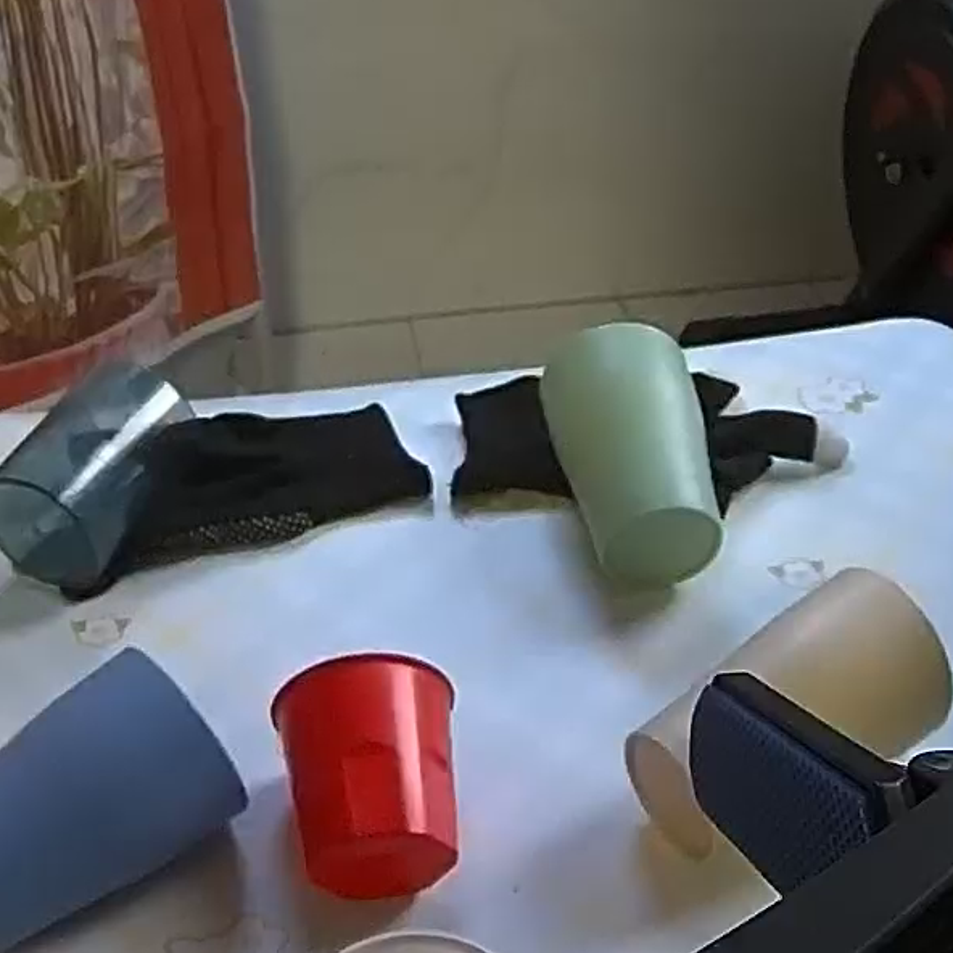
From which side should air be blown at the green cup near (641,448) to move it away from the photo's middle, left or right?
Left.

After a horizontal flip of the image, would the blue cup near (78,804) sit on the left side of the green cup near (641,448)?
No.

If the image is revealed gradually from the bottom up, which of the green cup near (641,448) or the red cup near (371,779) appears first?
The red cup.

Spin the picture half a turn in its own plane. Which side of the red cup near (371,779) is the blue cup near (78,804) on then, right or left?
Right.

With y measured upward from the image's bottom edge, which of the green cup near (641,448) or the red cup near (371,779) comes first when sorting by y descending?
The green cup.

